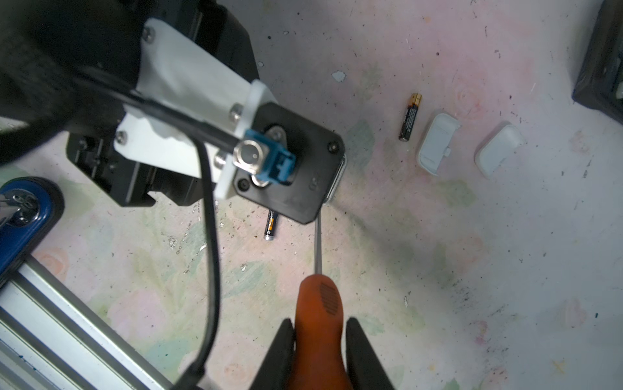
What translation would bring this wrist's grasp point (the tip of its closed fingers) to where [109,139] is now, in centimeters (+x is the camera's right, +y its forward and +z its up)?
(-9.9, 1.2, 8.0)

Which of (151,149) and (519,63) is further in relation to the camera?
(519,63)

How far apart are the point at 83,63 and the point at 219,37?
54mm

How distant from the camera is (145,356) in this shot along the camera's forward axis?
0.675 feet

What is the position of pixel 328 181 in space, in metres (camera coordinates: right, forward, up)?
(0.004, 0.073, 0.007)

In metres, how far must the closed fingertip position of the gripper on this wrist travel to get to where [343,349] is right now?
0.10

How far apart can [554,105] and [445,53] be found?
0.14 m

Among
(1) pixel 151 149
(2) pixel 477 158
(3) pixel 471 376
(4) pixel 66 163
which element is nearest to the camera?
(1) pixel 151 149

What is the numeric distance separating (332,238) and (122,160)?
0.17 meters

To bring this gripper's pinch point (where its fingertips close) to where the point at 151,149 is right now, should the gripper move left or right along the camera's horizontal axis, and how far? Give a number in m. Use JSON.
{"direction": "left", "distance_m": 0.066}

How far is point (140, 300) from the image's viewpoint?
202 mm

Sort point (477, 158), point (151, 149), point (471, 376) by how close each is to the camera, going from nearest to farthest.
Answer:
point (151, 149)
point (477, 158)
point (471, 376)

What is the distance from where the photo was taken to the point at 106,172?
11.0 centimetres

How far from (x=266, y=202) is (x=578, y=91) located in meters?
0.37

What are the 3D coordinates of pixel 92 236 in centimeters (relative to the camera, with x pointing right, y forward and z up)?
(-19.8, 19.3, -2.6)

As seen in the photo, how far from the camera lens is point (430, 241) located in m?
0.24

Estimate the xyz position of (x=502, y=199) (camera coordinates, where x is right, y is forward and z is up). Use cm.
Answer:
(20.9, 24.8, 0.6)

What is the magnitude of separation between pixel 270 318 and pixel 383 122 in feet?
0.71

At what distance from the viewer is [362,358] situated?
7.1 centimetres

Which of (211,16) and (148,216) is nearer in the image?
(211,16)

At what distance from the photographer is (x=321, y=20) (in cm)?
20.7

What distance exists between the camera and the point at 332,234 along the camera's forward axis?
0.731 feet

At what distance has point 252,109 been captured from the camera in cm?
7.0

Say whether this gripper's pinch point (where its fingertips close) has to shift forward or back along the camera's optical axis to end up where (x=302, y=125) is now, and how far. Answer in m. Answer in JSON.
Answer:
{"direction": "back", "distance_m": 0.023}

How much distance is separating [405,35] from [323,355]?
0.27m

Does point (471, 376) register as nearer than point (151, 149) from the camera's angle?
No

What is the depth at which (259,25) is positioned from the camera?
0.20 metres
